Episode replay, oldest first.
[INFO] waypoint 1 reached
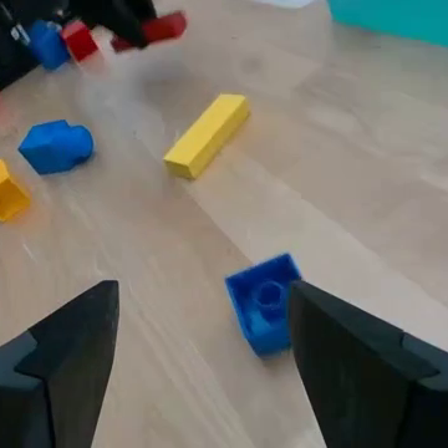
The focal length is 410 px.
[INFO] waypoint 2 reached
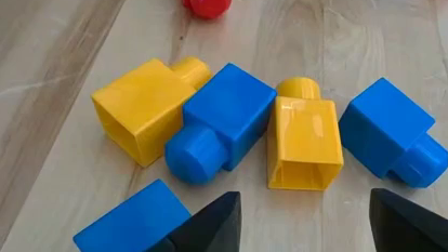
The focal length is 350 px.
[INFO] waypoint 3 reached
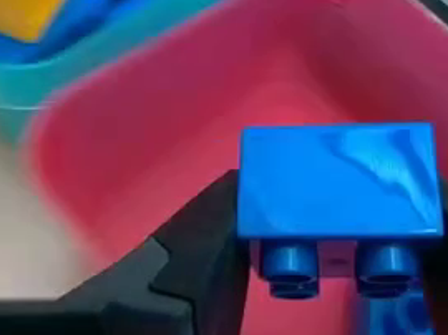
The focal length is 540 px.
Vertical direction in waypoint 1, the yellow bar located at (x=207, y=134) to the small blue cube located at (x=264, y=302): down.
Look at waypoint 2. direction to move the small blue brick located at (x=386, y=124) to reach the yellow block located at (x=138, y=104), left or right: left
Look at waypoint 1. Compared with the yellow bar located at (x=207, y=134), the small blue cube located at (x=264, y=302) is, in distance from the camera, closer.
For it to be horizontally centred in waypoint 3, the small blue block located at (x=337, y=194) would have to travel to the left.
